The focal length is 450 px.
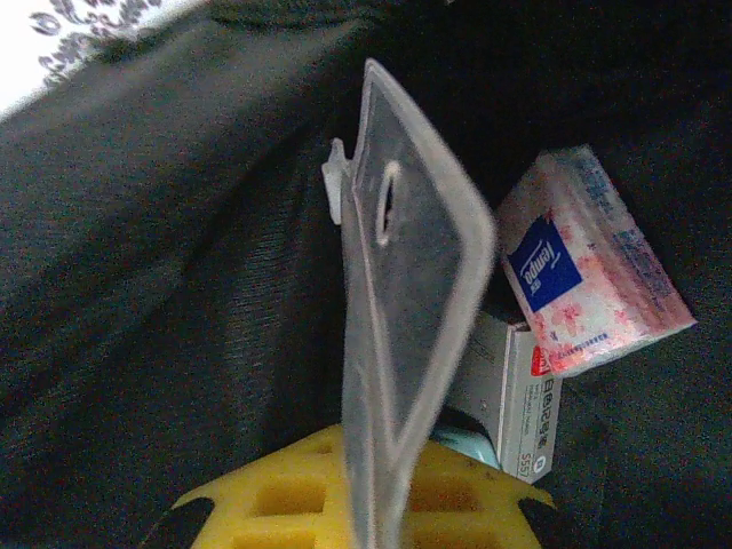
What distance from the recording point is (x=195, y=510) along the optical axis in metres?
0.061

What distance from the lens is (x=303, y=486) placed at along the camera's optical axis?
71mm

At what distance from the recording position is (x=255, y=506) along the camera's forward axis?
65 millimetres

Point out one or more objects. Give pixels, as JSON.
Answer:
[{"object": "clear plastic sleeve", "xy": [400, 309]}, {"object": "tissue pack", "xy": [595, 275]}]

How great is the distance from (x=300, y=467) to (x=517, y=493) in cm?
3.4

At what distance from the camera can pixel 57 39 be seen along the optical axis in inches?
10.65

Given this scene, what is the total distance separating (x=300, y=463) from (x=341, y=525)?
1.8cm

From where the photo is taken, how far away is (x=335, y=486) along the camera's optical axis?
0.068 metres

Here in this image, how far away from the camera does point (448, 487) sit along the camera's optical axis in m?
0.071

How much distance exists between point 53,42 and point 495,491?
342 mm

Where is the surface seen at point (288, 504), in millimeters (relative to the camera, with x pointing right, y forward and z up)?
(-12, 72, -36)

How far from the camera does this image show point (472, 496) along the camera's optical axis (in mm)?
67

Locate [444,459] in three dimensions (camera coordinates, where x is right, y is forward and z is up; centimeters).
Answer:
(1.3, 7.5, -3.0)

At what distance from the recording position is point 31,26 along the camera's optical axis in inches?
10.29
